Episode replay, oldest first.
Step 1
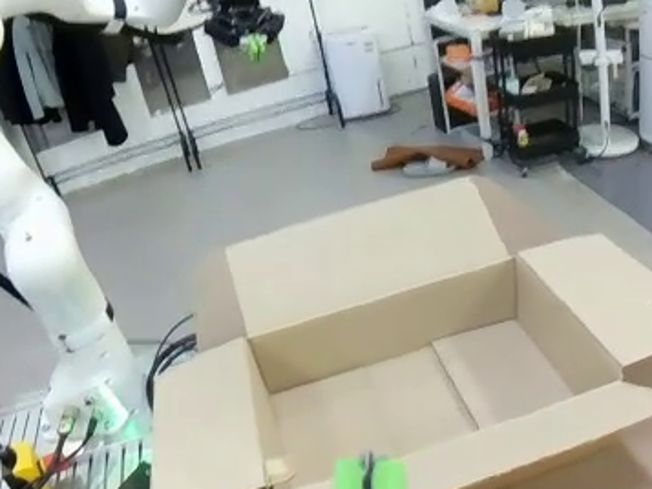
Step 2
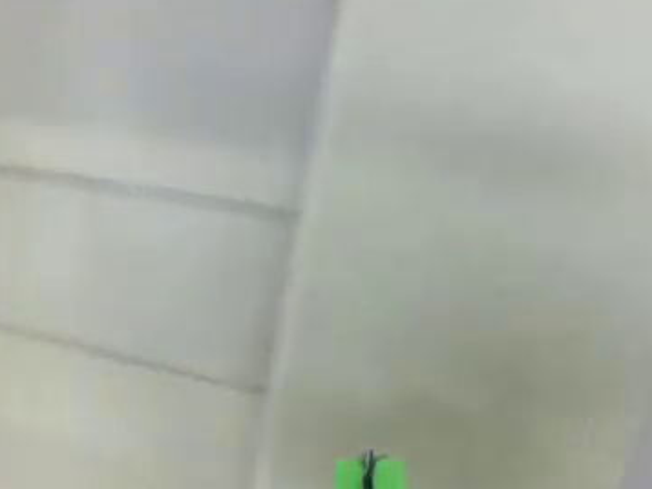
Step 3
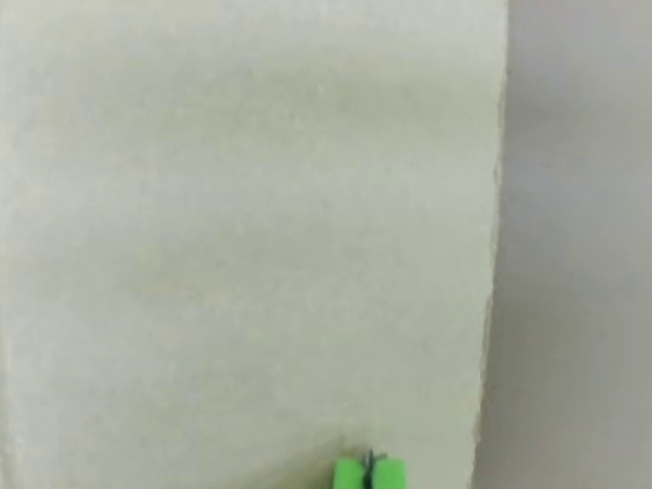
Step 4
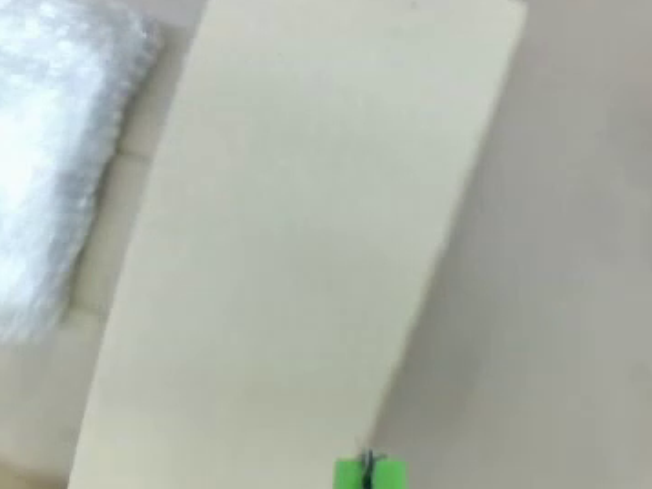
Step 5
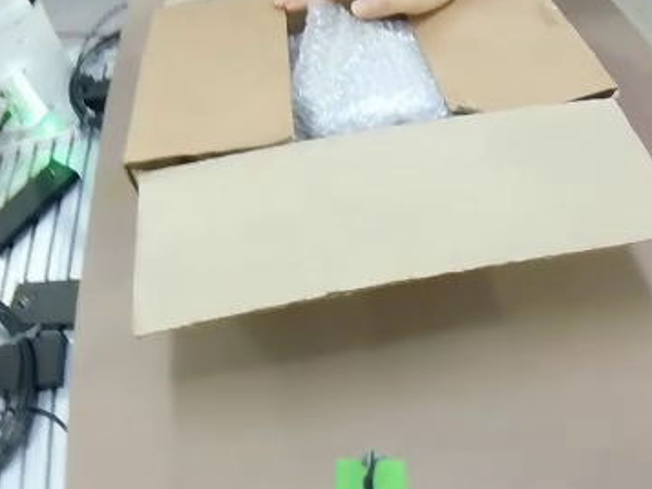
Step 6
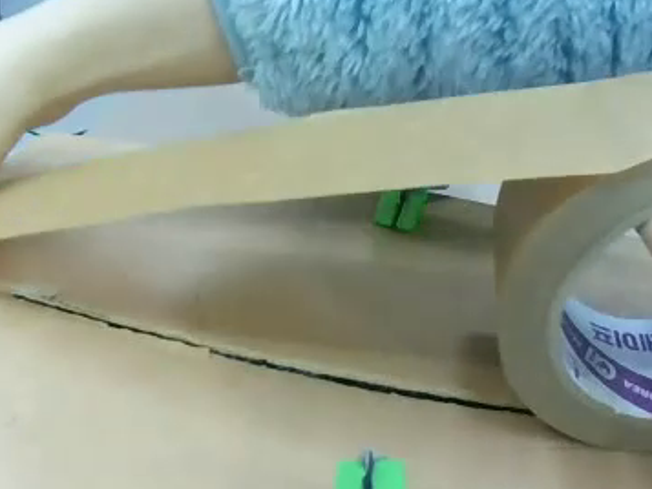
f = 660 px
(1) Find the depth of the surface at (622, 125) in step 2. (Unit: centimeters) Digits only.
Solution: 21.0
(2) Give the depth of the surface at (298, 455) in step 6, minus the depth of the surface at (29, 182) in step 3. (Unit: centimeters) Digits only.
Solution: 5.6
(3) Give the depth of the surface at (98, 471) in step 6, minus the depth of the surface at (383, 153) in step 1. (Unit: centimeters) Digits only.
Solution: -362.8
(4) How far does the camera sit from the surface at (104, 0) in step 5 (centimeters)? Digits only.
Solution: 268.6
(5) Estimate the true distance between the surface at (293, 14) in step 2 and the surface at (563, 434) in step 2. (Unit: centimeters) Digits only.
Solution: 23.8
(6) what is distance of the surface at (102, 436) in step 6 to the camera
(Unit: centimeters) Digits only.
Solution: 15.5
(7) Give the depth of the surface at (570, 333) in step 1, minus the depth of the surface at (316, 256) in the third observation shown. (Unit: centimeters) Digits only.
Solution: 55.2
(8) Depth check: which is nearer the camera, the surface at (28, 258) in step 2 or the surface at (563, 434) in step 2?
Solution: surface at (563, 434) in step 2
